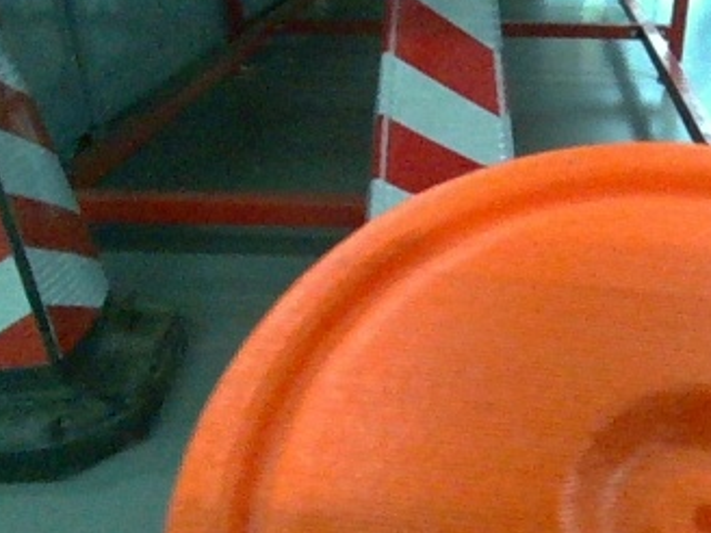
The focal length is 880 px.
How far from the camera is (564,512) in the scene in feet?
0.237

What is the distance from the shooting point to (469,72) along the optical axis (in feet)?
3.041

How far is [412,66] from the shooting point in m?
0.928

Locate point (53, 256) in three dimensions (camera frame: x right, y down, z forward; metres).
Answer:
(-0.340, -0.008, 1.073)

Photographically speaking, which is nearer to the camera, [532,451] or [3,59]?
[532,451]

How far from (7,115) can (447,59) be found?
1.556ft

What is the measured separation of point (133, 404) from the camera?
3.494 ft

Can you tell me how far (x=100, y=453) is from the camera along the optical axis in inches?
41.34

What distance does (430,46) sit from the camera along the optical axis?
921 millimetres

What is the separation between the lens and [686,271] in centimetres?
8.0

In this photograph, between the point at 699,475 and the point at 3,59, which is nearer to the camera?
the point at 699,475

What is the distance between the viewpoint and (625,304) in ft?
0.262

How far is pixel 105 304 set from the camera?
4.085 ft

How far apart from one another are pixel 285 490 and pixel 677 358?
3.8 cm

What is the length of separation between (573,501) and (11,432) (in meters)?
1.046

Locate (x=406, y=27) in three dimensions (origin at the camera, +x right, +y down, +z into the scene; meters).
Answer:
(0.054, -0.241, 0.917)

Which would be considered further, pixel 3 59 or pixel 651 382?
pixel 3 59

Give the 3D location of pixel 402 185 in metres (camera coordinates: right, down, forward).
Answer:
(0.052, -0.086, 0.963)

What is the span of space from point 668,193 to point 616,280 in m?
0.011

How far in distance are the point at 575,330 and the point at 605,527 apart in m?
0.019

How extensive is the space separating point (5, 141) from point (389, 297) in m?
1.003
